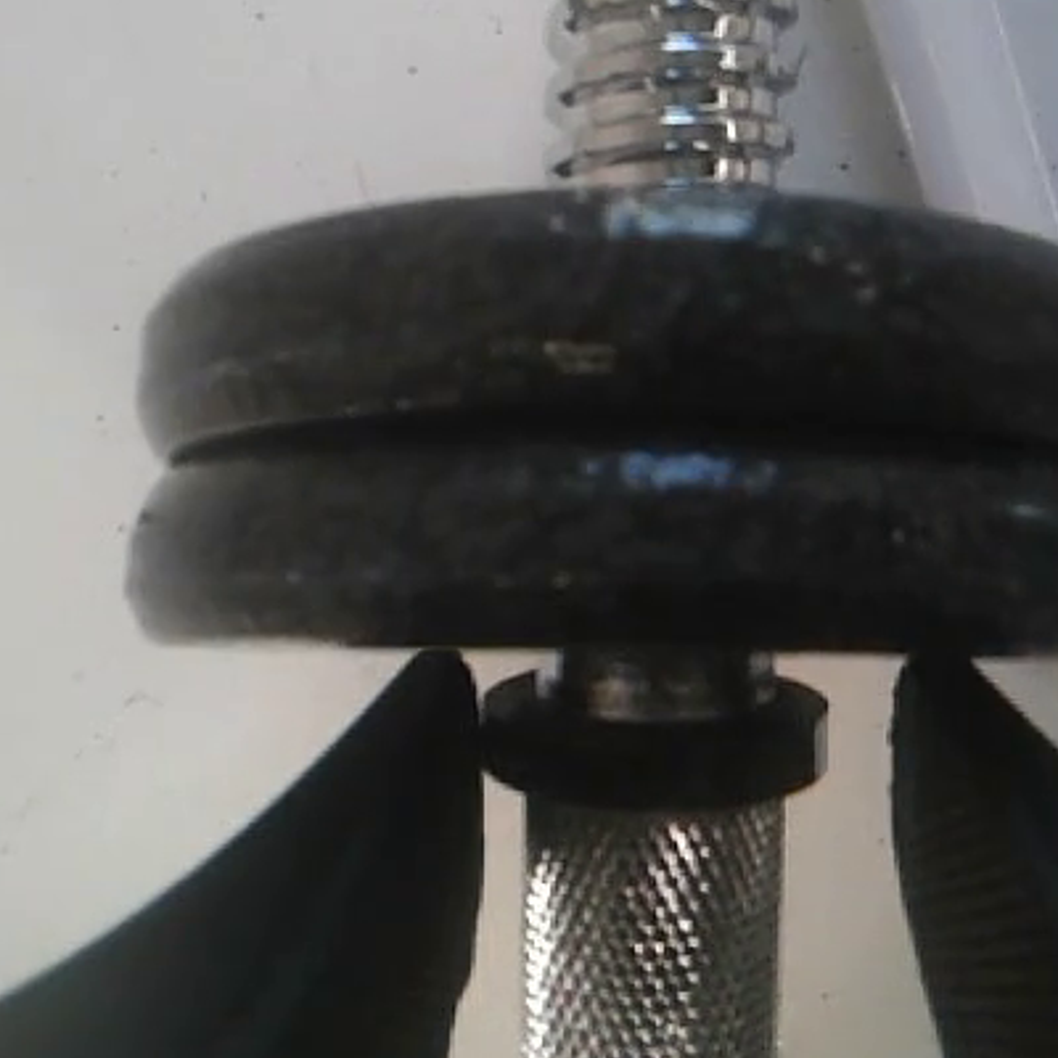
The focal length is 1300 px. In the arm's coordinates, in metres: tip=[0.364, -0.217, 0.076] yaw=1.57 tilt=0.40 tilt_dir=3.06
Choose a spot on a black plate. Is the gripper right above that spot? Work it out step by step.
Black plate: pixel (662, 329)
Going straight down, the gripper lands at: (685, 746)
Offset right in the image ≈ -0.004 m
Offset up in the image ≈ 0.034 m
Image right, in the arm's axes = (cos(yaw), sin(yaw)) = (cos(1.57), sin(1.57)) = (0.001, 1.000)
Image up, in the arm's axes = (-sin(yaw), cos(yaw)) = (-1.000, 0.001)
Move = offset right · image right + offset up · image up = -0.004 · (0.001, 1.000) + 0.034 · (-1.000, 0.001) = (-0.034, -0.004) m
Goal = tip + move = (0.364, -0.217) + (-0.034, -0.004) = (0.330, -0.221) m
Distance to move = √((-0.034)² + (-0.004)²) = 0.034 m
Lined up (within 0.02 m)? 0.034 ≥ 0.02, so no
